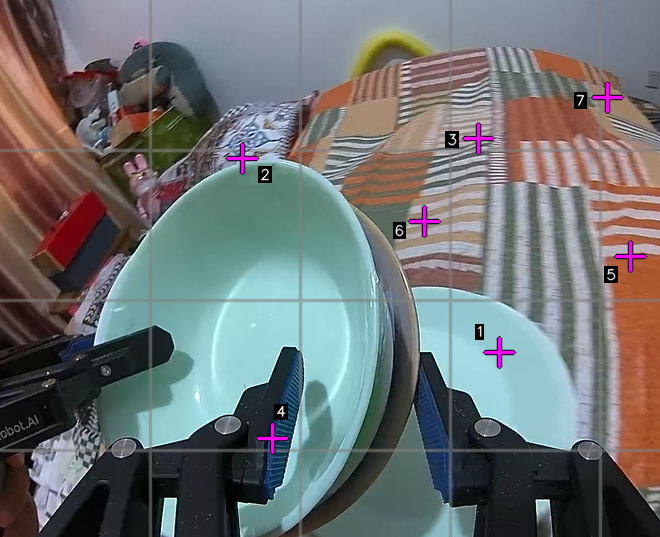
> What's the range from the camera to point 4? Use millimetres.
74
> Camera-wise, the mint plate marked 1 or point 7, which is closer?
mint plate marked 1
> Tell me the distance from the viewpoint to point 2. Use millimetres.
753
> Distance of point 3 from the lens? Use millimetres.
419
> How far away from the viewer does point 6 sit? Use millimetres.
338
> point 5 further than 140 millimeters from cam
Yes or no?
Yes
